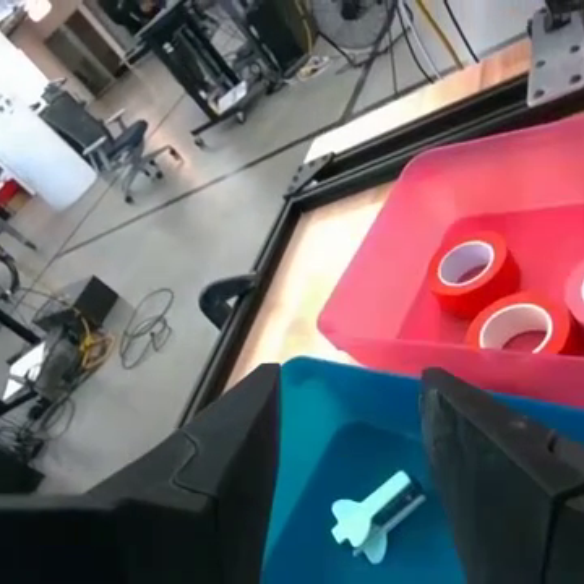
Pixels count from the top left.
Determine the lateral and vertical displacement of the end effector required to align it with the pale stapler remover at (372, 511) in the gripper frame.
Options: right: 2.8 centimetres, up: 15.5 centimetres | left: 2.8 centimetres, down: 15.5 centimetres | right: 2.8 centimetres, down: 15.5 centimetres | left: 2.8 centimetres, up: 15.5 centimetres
right: 2.8 centimetres, down: 15.5 centimetres
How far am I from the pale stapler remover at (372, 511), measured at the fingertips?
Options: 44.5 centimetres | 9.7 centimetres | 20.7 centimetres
20.7 centimetres
